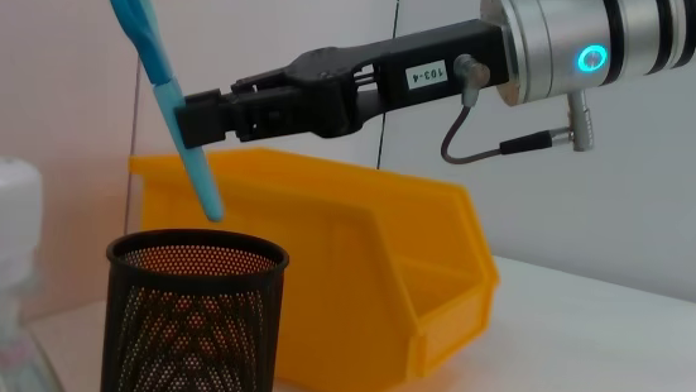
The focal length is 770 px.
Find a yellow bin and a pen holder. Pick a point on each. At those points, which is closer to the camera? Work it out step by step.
Yellow bin: at (393, 277), depth ≈ 42.1 cm
Pen holder: at (193, 294), depth ≈ 32.4 cm
Comparison: 32.4 < 42.1
Answer: pen holder
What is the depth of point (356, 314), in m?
0.44
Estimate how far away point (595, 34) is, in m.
0.36
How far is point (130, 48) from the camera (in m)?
0.56
